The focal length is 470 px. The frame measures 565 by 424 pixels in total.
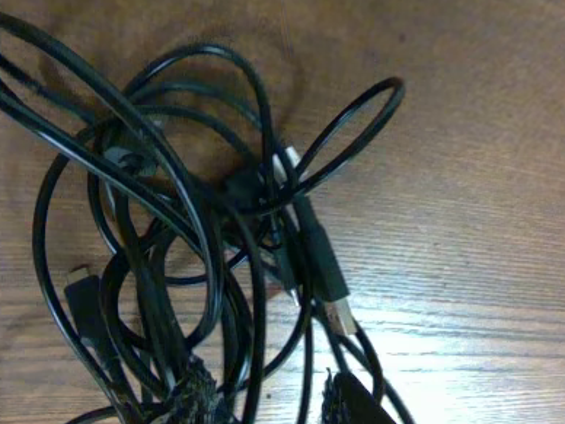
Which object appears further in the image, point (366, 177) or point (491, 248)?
point (491, 248)

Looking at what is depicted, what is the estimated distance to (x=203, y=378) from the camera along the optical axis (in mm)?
88

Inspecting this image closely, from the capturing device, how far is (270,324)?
0.639 feet

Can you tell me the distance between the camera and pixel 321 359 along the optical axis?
0.21m

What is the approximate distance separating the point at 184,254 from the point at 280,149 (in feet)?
0.17

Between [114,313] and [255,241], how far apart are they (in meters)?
0.06

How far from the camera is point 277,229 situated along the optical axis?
17.0cm

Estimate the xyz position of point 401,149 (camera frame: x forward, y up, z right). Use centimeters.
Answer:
(19.7, 2.6, 4.9)

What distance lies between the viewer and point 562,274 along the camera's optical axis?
9.72 inches

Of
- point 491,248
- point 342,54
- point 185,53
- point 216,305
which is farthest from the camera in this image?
point 491,248

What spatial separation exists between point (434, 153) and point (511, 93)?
0.05 metres

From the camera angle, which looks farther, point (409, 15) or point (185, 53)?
point (409, 15)

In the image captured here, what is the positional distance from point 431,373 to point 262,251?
0.391 feet

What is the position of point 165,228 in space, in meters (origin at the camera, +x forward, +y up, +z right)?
(0.156, -0.005, -0.039)

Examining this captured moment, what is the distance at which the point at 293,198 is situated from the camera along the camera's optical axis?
0.17 metres

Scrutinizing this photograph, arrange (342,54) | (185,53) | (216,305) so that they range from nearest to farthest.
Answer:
(216,305), (185,53), (342,54)

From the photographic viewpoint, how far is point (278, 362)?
0.20m

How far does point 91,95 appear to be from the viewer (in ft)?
0.51

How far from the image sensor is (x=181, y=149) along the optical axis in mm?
168

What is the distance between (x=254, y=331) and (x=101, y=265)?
2.38 inches

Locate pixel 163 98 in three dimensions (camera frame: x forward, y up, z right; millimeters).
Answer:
(162, 39, -40)

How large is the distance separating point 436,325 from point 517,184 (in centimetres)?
7.7

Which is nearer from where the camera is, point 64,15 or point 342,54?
point 64,15
